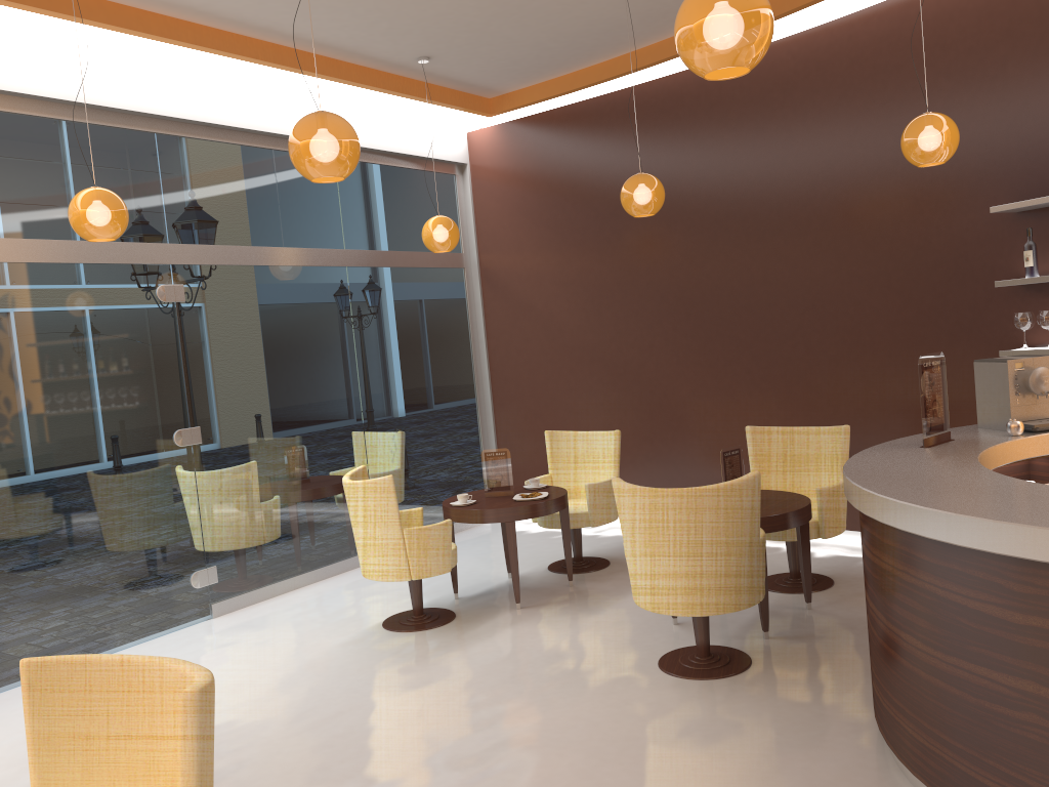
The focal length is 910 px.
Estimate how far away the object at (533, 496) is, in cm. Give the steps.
Edge pixels: (513, 496), (548, 494)
Physical size ~ 23.7 cm
Size in pixels = sqrt((548 - 513)**2 + (496 - 494)**2) = 35 px
Depth = focal length * physical size / size in pixels = 910 * 23.7 / 35 = 616.2 cm
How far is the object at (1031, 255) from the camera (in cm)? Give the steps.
Edge pixels: (1028, 228), (1032, 277)
Physical size ~ 29.7 cm
Size in pixels = sqrt((1032 - 1028)**2 + (277 - 228)**2) = 49 px
Depth = focal length * physical size / size in pixels = 910 * 29.7 / 49 = 551.6 cm
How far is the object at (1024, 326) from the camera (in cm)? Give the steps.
Edge pixels: (1023, 311), (1023, 349)
Physical size ~ 22.9 cm
Size in pixels = 349 - 311 = 38 px
Depth = focal length * physical size / size in pixels = 910 * 22.9 / 38 = 548.4 cm
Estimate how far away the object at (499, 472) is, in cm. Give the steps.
Edge pixels: (495, 449), (500, 496)
Physical size ~ 33.0 cm
Size in pixels = sqrt((500 - 495)**2 + (496 - 449)**2) = 47 px
Depth = focal length * physical size / size in pixels = 910 * 33.0 / 47 = 638.9 cm
